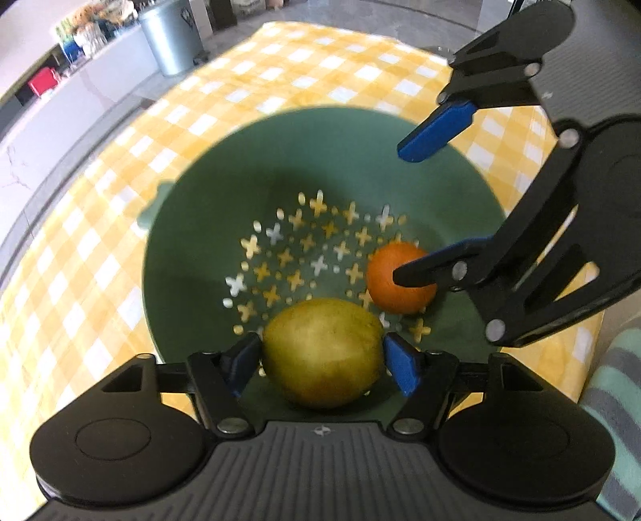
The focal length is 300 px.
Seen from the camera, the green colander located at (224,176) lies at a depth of 0.18 metres.
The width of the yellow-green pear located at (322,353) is 0.06 metres.
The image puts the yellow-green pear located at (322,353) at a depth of 0.12 metres.
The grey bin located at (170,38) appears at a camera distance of 0.91 metres.
